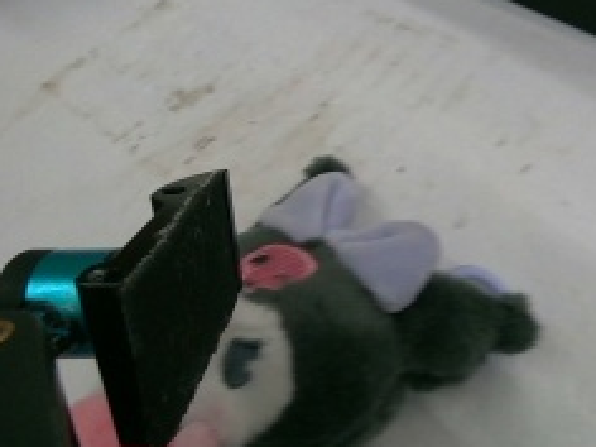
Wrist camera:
If I drew a straight line from the spot at pixel x=478, y=127 to the spot at pixel x=236, y=289, how long would it be? Report lengths in cm. A rough figure will do. Approx. 12 centimetres
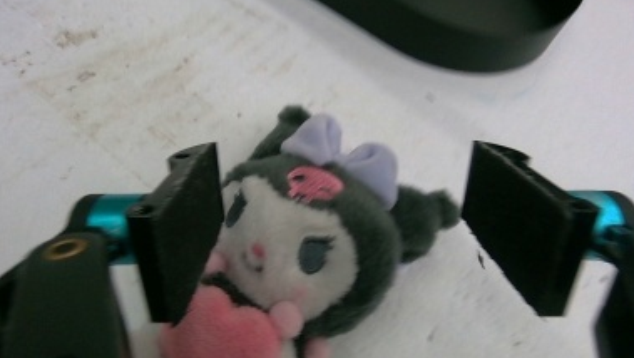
If I drew a straight line from the spot at pixel x=419, y=49 to the spot at pixel x=318, y=131, how long would it be? Report lengths in cm. A rough figure will do. Approx. 12 centimetres
